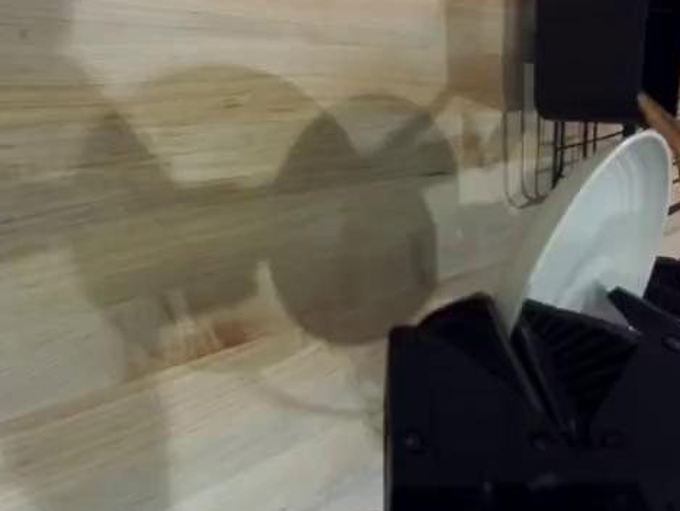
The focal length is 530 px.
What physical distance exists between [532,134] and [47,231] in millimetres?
373

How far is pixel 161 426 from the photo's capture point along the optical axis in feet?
0.99

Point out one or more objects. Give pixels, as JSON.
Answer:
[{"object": "plate", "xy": [600, 228]}]

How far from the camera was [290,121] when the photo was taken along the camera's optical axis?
31.0 cm

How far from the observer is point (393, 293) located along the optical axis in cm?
38.4

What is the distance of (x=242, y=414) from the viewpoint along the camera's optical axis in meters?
0.33

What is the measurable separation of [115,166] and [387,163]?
6.82 inches

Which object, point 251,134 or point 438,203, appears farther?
point 438,203

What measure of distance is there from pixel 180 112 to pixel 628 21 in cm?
28.5

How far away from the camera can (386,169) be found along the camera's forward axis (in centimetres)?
36.2

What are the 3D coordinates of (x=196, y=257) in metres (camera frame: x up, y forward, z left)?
(-0.001, 0.294, 0.078)

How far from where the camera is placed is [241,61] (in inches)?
11.22

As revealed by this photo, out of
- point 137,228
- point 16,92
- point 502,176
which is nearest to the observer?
point 16,92

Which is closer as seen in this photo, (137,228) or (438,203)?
(137,228)

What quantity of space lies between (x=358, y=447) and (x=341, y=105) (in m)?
0.24

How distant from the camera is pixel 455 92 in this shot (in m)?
0.39

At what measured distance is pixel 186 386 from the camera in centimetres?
30.4

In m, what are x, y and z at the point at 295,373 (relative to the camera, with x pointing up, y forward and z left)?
(-0.077, 0.347, 0.029)
